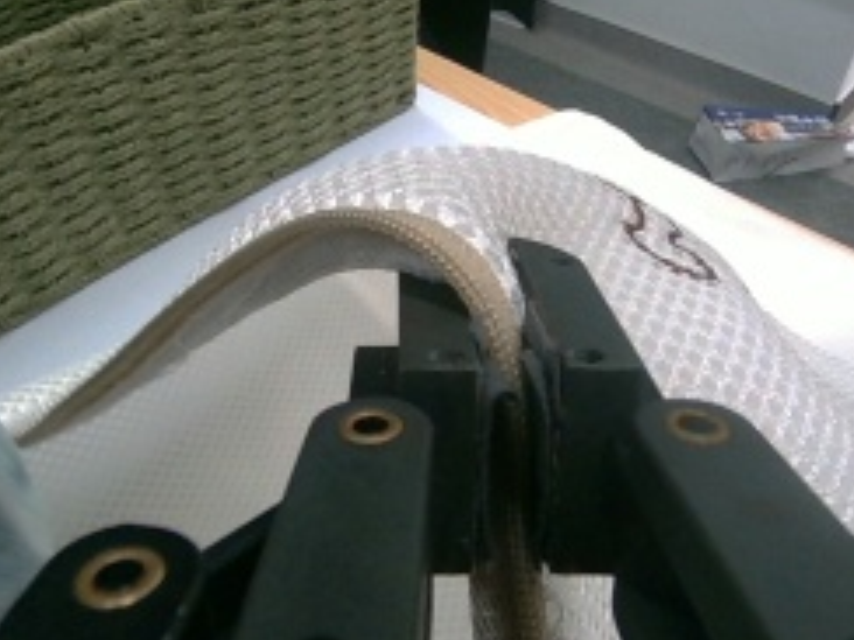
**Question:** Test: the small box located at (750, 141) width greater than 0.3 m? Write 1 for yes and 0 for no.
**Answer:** 0

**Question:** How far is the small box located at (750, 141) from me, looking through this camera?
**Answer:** Roughly 1.436 m

